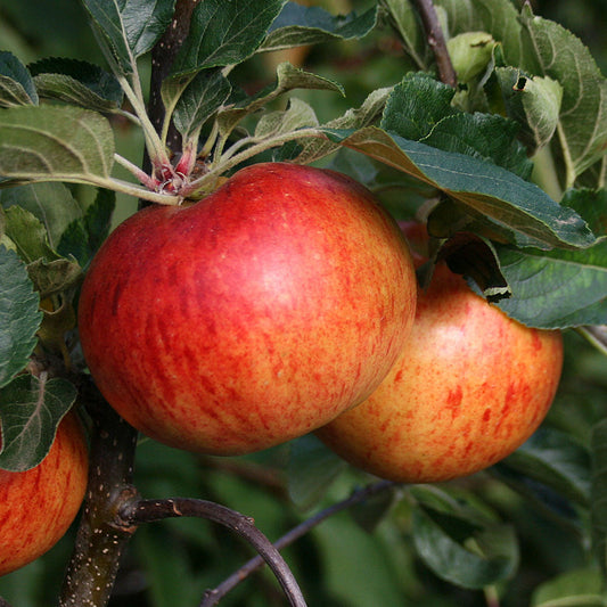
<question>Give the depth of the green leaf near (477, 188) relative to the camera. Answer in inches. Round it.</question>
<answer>11 inches</answer>
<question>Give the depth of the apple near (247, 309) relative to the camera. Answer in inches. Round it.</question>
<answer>11 inches</answer>
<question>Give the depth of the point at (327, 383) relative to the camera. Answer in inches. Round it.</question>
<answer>11 inches</answer>
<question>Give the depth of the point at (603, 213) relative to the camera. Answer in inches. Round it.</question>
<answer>13 inches</answer>
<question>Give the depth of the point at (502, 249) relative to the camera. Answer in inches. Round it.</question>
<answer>13 inches</answer>
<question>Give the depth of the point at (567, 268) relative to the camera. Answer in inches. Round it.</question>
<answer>13 inches</answer>
